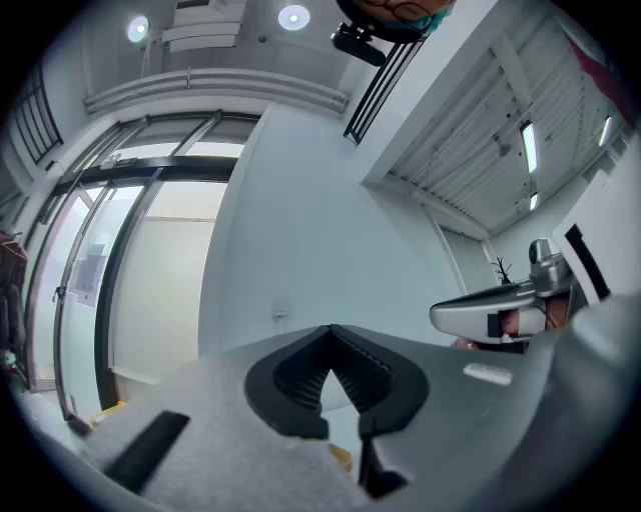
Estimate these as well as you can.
Q: Under 10 cm from the camera, point <414, 355>? (Y/N)
A: Y
Q: Under 75 cm from the camera, point <192, 164>? (Y/N)
A: N
Q: Under 100 cm from the camera, point <328, 392>? (Y/N)
A: Y
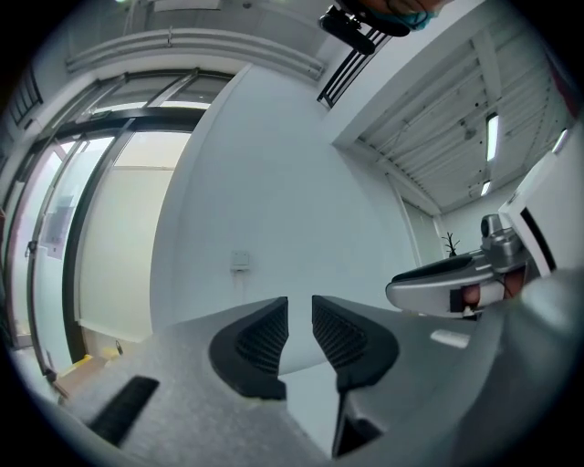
Q: Under 160 cm from the camera, point <265, 212>? (Y/N)
A: Y
Q: Under 74 cm from the camera, point <195, 291>? (Y/N)
A: Y
Q: Under 20 cm from the camera, point <192, 202>? (Y/N)
A: N
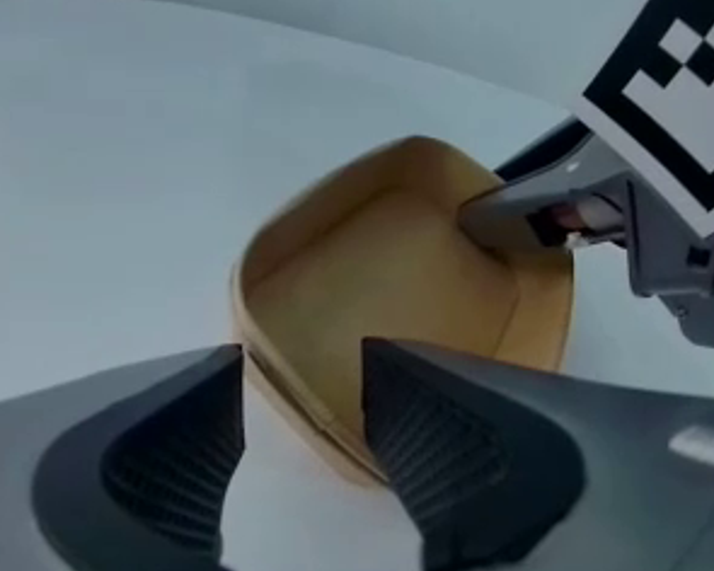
Q: Under 20 cm from the camera, point <262, 10>? (Y/N)
A: N
Q: Under 100 cm from the camera, point <548, 112>? (Y/N)
A: Y
Q: Under 30 cm from the camera, point <146, 112>? (Y/N)
A: Y
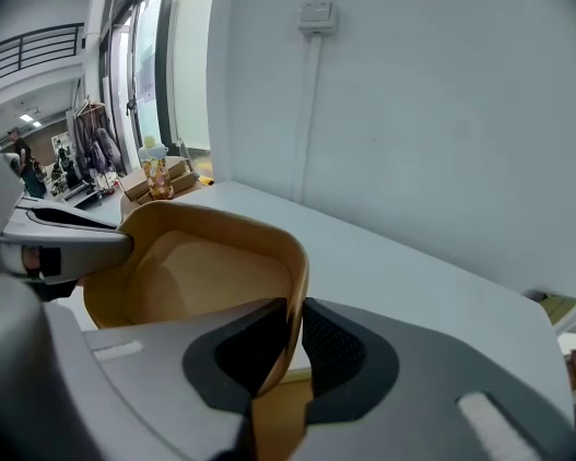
Q: Under 20 cm from the camera, point <316, 349>? (Y/N)
A: Y
Q: Under 20 cm from the camera, point <301, 137>? (Y/N)
A: N
Q: Under 20 cm from the camera, point <195, 192>? (Y/N)
A: N
